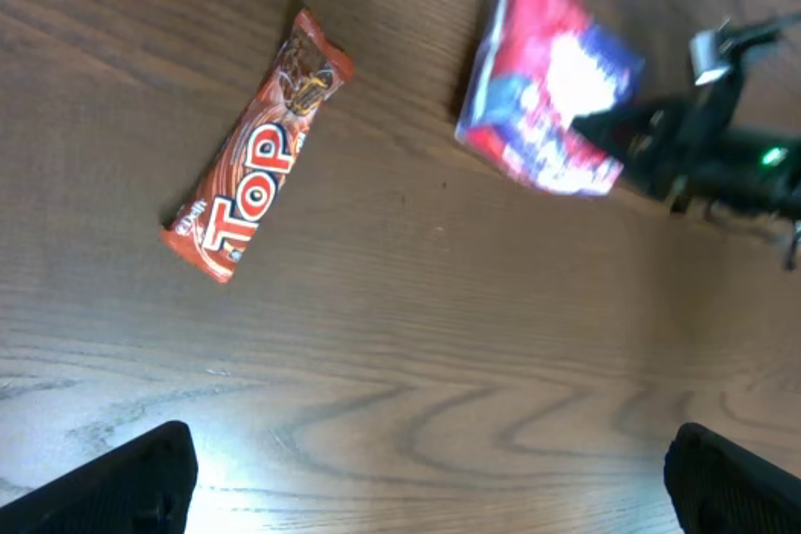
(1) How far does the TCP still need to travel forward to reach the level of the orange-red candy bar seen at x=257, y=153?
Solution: approximately 24.6 cm
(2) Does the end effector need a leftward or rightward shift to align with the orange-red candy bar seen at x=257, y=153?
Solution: left
